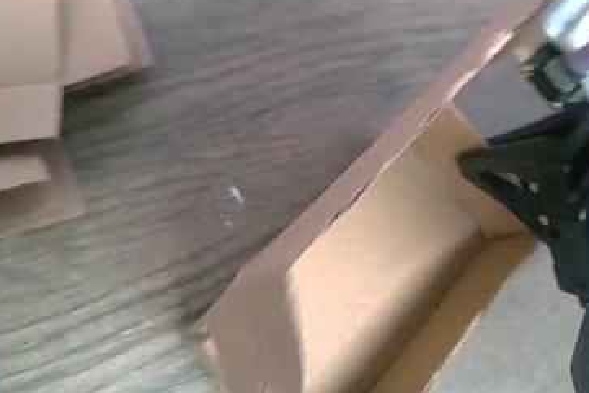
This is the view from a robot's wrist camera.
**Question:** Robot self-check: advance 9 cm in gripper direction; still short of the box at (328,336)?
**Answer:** Yes

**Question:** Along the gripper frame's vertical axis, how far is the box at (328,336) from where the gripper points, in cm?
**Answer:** Down by 17.8 cm

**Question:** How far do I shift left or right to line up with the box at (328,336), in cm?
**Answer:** Right by 2.6 cm

